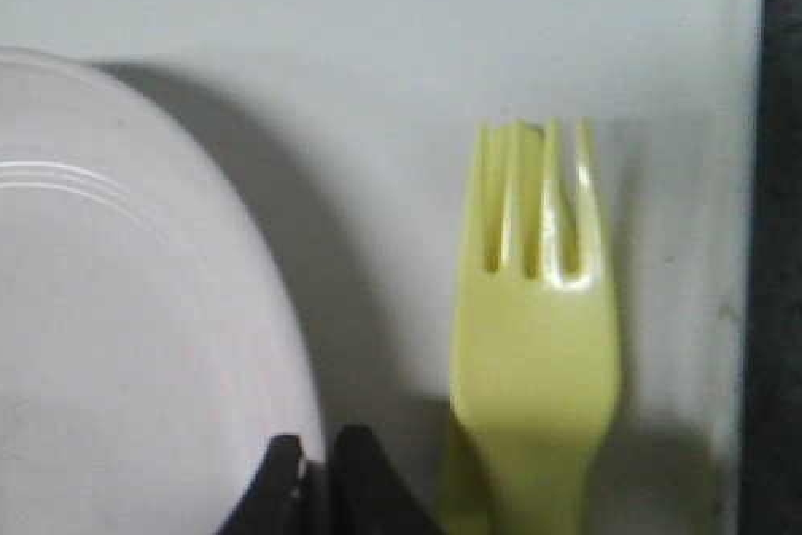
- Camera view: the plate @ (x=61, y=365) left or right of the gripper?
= left
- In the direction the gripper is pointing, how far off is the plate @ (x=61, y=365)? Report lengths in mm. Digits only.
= 42
